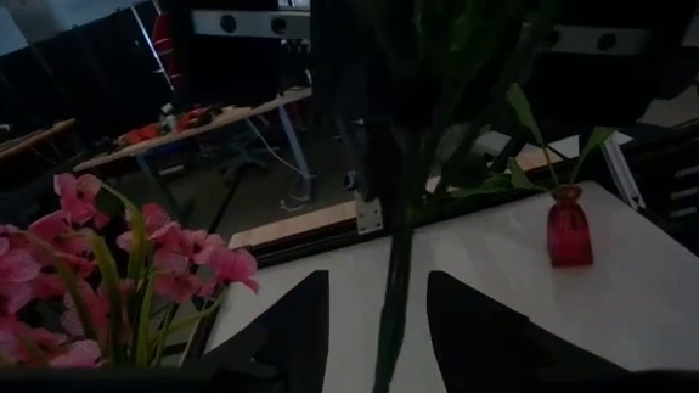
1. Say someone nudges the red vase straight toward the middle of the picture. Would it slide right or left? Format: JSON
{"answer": "left"}
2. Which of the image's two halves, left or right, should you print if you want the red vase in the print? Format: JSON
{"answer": "right"}
